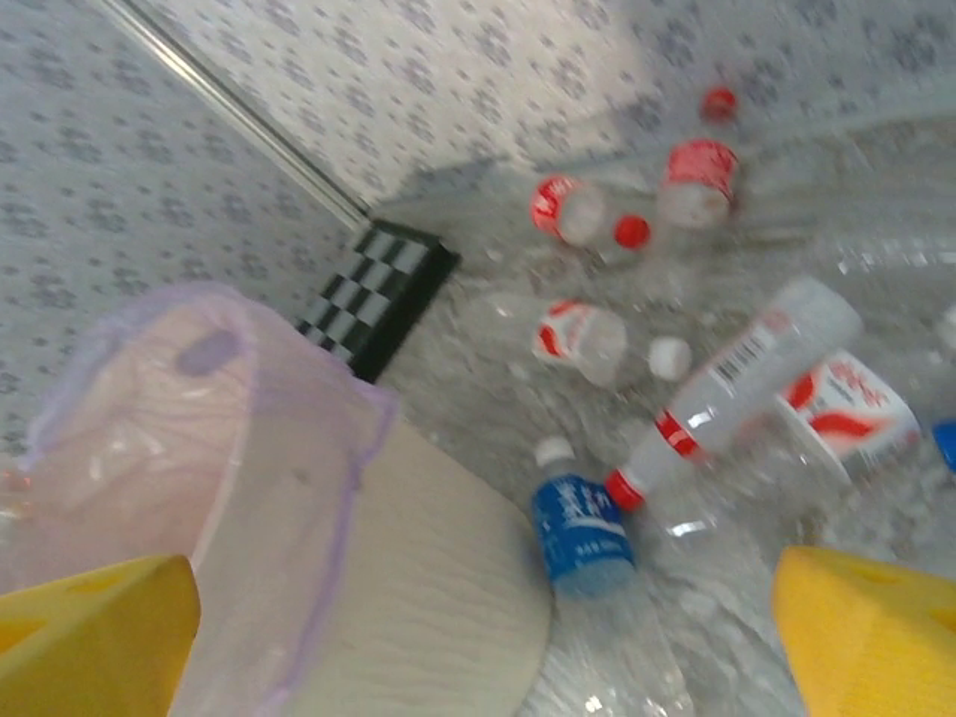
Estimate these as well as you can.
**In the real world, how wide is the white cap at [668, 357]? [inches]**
around 1.3 inches

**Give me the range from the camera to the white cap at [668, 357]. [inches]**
around 17.3 inches

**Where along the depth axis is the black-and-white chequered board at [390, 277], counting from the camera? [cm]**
around 73.9 centimeters

